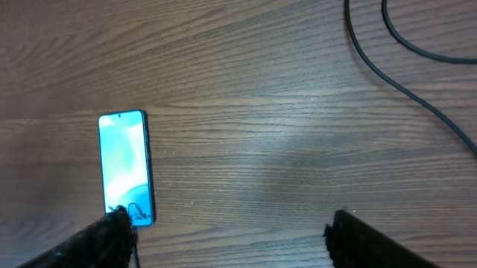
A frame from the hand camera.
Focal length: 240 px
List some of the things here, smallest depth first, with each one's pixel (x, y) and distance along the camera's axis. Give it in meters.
1. black cable: [392, 30], 0.266 m
2. smartphone: [125, 159], 0.329 m

